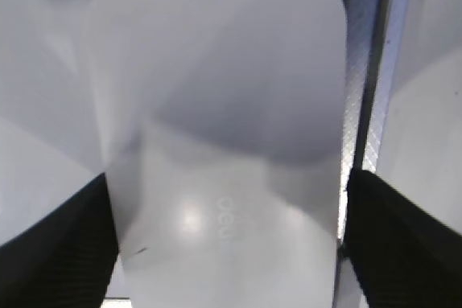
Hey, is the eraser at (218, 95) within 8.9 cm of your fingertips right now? yes
